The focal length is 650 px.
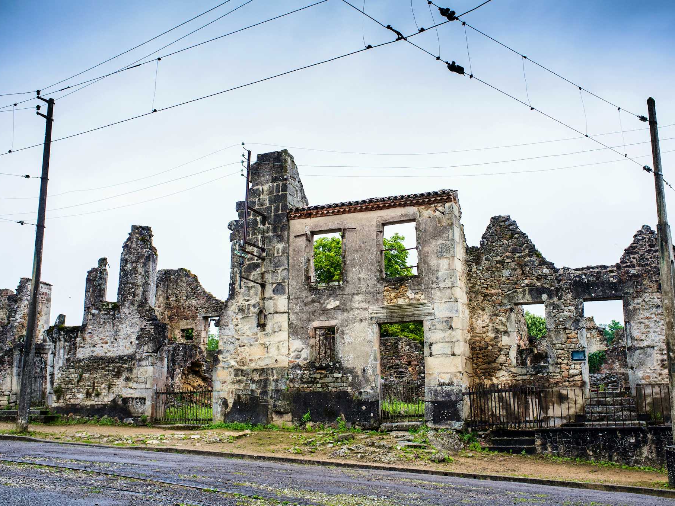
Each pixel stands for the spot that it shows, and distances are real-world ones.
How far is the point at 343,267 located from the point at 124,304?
1070cm

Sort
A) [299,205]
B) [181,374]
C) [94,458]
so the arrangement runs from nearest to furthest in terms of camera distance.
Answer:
[94,458] → [299,205] → [181,374]

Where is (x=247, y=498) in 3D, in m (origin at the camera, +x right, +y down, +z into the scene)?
(-1.24, 3.37, 8.98)

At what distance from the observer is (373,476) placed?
12.4 metres

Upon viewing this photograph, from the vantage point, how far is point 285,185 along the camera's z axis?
2036 cm

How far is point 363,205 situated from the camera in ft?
62.6

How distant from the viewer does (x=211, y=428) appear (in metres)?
19.2

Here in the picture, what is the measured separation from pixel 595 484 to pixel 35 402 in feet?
75.8

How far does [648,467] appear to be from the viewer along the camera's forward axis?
13860mm

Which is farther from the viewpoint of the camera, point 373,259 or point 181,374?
point 181,374

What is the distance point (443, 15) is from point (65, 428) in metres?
17.3

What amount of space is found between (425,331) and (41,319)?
20.7 meters

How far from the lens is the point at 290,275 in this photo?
64.7 ft

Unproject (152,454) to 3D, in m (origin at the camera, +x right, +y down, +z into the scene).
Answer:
(-4.10, 4.49, 14.59)

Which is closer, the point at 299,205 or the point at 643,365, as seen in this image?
the point at 643,365

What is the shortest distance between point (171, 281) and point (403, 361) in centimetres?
1269

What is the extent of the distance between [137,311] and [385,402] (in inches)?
397

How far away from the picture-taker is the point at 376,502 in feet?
30.2

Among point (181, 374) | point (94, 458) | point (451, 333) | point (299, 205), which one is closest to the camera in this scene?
point (94, 458)

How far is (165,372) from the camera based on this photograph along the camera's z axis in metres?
23.2

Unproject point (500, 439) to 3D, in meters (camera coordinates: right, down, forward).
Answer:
(4.00, 4.58, 15.91)

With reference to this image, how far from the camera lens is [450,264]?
711 inches

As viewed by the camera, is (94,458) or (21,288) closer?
(94,458)
